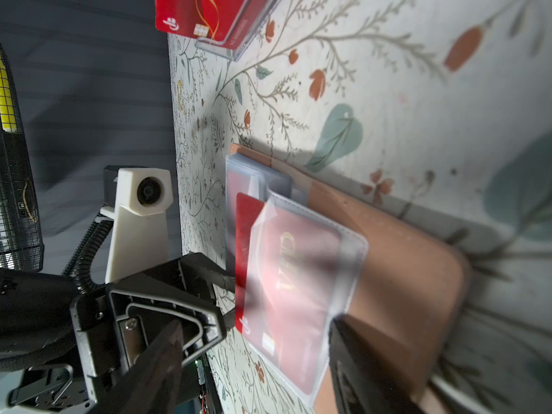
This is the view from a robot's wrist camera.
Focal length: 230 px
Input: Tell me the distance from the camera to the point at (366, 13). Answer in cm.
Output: 7.7 centimetres.
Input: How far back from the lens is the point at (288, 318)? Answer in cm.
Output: 11.5 centimetres.
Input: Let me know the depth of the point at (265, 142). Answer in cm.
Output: 14.6 centimetres.
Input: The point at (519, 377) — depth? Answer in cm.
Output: 5.5 centimetres.
